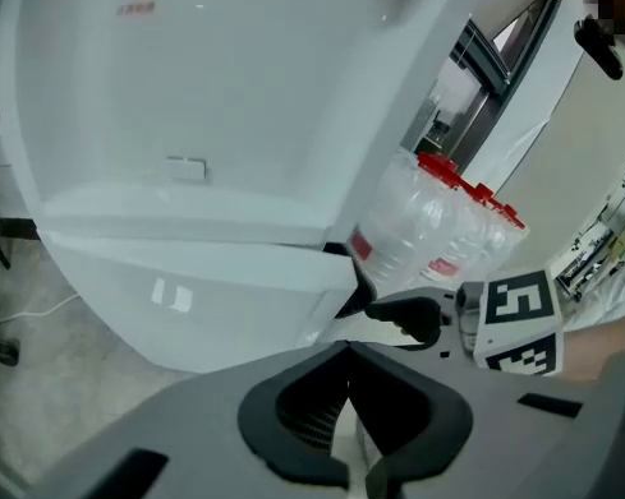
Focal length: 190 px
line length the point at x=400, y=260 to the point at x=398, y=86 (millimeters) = 418
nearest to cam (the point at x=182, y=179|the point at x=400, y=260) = point at x=182, y=179
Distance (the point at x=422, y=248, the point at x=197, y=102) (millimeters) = 476
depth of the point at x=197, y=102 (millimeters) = 97
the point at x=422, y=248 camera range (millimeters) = 419
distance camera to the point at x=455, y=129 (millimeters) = 836
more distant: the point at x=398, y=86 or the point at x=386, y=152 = point at x=386, y=152
